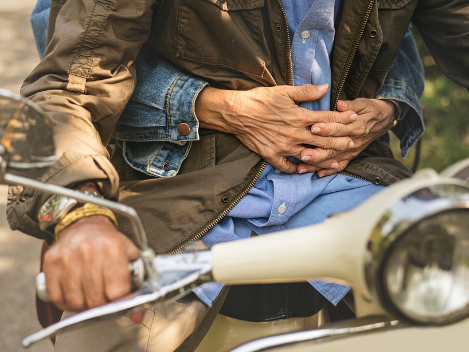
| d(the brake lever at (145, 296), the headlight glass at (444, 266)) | 0.28 m |
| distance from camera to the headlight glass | 0.77 m |
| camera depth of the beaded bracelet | 0.90 m |
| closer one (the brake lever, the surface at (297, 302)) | the brake lever |
